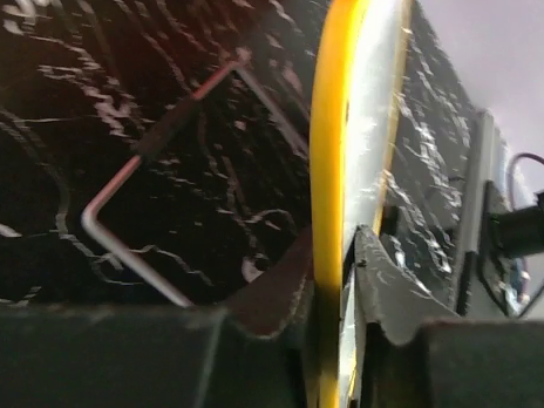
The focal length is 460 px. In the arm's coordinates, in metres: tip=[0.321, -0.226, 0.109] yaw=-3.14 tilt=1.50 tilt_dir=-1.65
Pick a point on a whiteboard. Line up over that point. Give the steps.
Whiteboard: at (331, 162)
Spot straight below the gripper: (158, 298)
Gap right in the image ≈ -0.049 m, after correcting for the viewing angle (in raw pixels, the point is right of the landing spot)
Gap up in the image ≈ -0.016 m, after correcting for the viewing angle (in raw pixels, the point is above the landing spot)
Image right, in the arm's axes = (cos(yaw), sin(yaw)) = (cos(-3.14), sin(-3.14)) = (-1.000, -0.002)
Image up, in the arm's axes = (-sin(yaw), cos(yaw)) = (0.002, -1.000)
Move = gap right × image right + gap up × image up = -0.049 × (-1.000, -0.002) + (-0.016) × (0.002, -1.000) = (0.049, 0.016) m
New position = tip + move = (0.321, -0.226) + (0.049, 0.016) = (0.370, -0.210) m
Distance to move = √(0.049² + 0.016²) = 0.052 m
Lined up before moving (within 0.02 m)? 0.052 ≥ 0.02, so no
